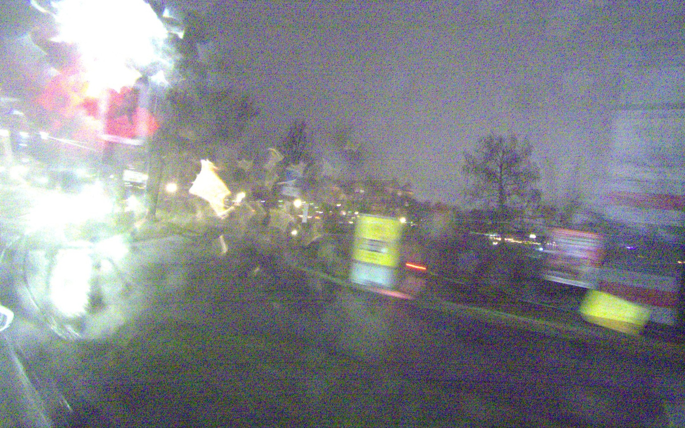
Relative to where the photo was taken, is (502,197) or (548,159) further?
(502,197)

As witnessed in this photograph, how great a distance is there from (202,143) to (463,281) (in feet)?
77.6

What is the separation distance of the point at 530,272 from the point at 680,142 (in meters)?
6.59

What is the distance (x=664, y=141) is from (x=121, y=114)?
6.57 meters

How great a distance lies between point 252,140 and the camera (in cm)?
3963

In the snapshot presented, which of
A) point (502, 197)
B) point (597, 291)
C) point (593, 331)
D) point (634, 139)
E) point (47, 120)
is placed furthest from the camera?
point (47, 120)

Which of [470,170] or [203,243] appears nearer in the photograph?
[203,243]

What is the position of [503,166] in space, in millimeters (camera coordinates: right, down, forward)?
(14888, -5130, 32882)

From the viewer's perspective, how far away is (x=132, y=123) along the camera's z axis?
18.5 feet

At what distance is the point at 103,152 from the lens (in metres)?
5.62

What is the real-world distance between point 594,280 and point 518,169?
28567 mm

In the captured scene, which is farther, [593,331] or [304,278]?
[304,278]

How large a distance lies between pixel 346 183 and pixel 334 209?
5.79 m

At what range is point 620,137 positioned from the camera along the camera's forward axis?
8.14 ft

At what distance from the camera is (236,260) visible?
8.97 meters

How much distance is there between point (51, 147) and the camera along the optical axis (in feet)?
124

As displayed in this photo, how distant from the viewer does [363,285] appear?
7.28 m

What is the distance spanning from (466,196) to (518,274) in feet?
91.9

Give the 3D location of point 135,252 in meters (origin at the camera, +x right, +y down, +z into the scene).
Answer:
(-4.96, 0.67, 8.37)

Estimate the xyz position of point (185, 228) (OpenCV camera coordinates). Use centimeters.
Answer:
(-721, 23, 1600)

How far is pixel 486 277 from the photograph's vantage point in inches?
355

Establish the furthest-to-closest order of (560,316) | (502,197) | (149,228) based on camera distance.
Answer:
(502,197)
(149,228)
(560,316)

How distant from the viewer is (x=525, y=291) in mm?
8944
